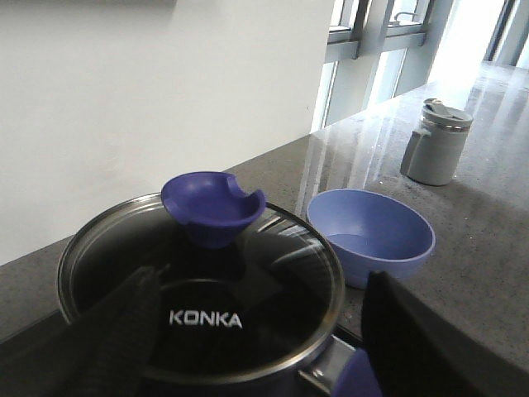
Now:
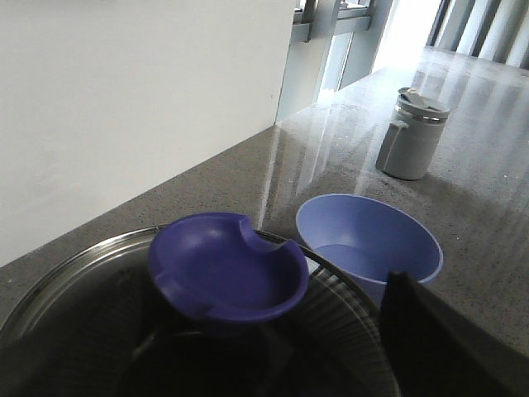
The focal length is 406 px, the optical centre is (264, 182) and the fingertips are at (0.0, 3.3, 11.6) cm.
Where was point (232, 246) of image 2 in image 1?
[220, 193]
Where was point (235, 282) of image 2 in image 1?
[214, 212]
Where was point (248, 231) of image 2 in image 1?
[233, 184]
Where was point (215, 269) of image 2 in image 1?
[204, 204]
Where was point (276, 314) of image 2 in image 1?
[234, 223]
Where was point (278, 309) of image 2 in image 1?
[236, 221]
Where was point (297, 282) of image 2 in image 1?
[255, 210]
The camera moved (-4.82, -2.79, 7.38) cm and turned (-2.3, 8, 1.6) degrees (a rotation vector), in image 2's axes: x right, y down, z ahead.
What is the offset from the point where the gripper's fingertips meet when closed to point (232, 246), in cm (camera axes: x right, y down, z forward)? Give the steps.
Match in image 1: (220, 193)
Lens distortion: small
With the camera's turn undone = (220, 193) rotated by (2.3, -8, -1.6) degrees = (162, 179)
Shift in x = 162 - 232 = -70 px
Pixels from centre = 162 - 264 = -102 px
Depth = (focal length * move right - pixels from centre * move ahead) / shift = (406 * (-4.82) - (-102) * 7.38) / (-70) = (-1956.92 - (-752.76)) / (-70) = -1204.16 / (-70) = 17.2 cm
Right of the camera = (x - centre x) * depth / focal length = (232 - 264) * 17.2 / 406 = -1.4 cm
Down from the camera = (y - centre y) * depth / focal length = (246 - 182) * 17.2 / 406 = 2.7 cm
Offset = (right, down, depth) - fingertips = (-1.4, 2.7, 17.2) - (0.0, 3.3, 11.6) = (-1.4, -0.6, 5.6) cm
Between the fingers? no
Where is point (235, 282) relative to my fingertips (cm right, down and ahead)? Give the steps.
Match in image 1: (214, 212)
Lens distortion: small
With the camera's turn undone = (214, 212) rotated by (2.3, -8, -1.6) degrees = (156, 198)
Shift in y = 198 - 282 = -84 px
Pixels from centre = 198 - 182 = 16 px
Depth = (focal length * move down - pixels from centre * move ahead) / shift = (406 * (-2.79) - 16 * 7.38) / (-84) = (-1132.74 - 118.08) / (-84) = -1250.82 / (-84) = 14.9 cm
Right of the camera = (x - centre x) * depth / focal length = (235 - 264) * 14.9 / 406 = -1.1 cm
Down from the camera = (y - centre y) * depth / focal length = (282 - 182) * 14.9 / 406 = 3.7 cm
Offset = (right, down, depth) - fingertips = (-1.1, 3.7, 14.9) - (0.0, 3.3, 11.6) = (-1.1, 0.4, 3.3) cm
Between the fingers? no
